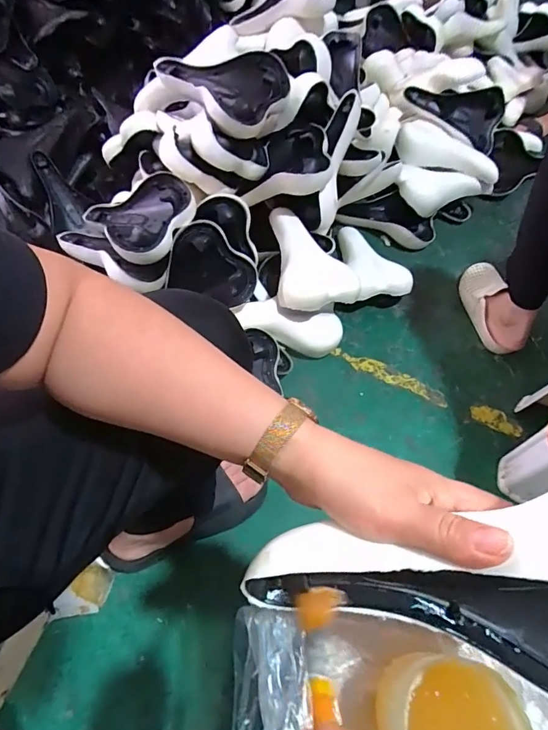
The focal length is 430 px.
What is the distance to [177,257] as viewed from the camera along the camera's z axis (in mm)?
733

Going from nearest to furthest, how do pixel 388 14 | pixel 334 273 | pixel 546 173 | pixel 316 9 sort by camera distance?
1. pixel 546 173
2. pixel 334 273
3. pixel 316 9
4. pixel 388 14

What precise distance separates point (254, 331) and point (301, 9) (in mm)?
744

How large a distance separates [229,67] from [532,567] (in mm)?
844

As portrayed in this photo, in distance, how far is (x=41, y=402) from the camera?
0.33m

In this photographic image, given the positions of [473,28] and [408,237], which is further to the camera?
[473,28]

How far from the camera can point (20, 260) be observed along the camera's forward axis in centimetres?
24.4

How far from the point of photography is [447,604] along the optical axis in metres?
0.25

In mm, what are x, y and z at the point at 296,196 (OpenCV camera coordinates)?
(44, -329, 824)

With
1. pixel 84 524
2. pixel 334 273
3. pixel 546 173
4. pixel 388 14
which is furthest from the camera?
pixel 388 14

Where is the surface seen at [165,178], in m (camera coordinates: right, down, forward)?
(-0.179, -0.308, 0.699)

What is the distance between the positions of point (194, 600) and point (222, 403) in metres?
0.50

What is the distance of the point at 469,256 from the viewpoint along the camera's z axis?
97.6 centimetres

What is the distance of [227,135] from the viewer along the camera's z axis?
0.71 m

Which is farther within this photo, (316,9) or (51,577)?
(316,9)

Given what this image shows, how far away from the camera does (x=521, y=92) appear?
1.26m

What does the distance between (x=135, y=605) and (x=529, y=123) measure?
5.200 feet

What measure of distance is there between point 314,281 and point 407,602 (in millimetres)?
595

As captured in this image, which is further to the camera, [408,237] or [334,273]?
[408,237]

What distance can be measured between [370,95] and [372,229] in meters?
0.33

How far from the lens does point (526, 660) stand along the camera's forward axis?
0.24 meters

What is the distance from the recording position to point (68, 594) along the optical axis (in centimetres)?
52.9

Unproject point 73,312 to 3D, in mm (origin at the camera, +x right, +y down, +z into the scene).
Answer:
(-126, -33, 267)
